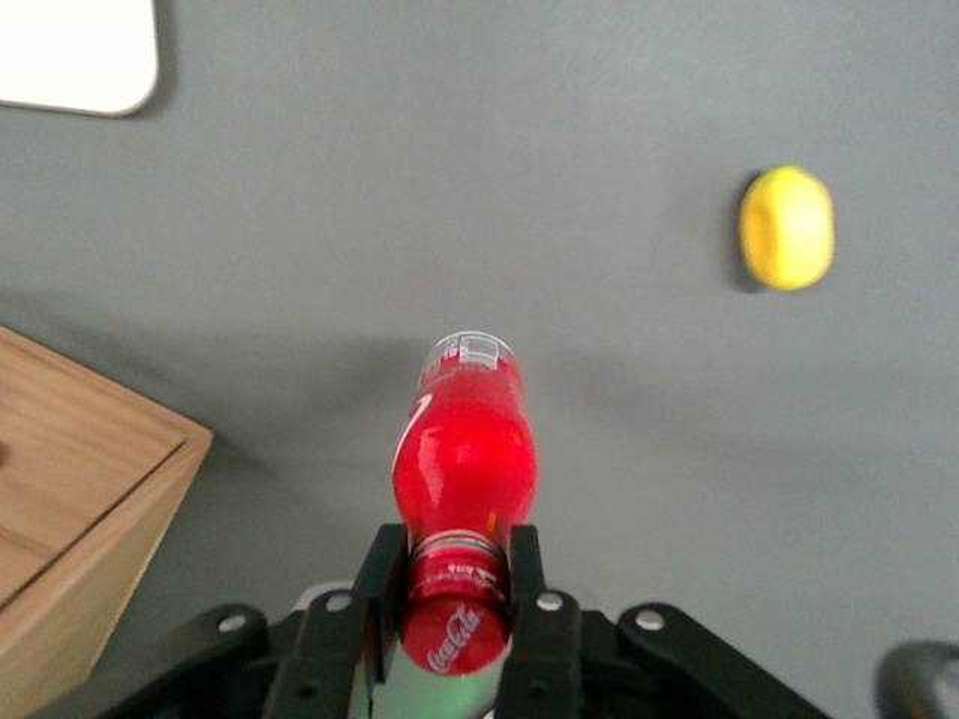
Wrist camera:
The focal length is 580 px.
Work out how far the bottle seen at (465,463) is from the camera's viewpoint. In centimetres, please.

17.1 cm

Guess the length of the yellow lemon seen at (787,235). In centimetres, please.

8.3 cm

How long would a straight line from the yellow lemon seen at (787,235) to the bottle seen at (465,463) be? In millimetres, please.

317 mm

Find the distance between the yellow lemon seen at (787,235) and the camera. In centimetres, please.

38.3 cm

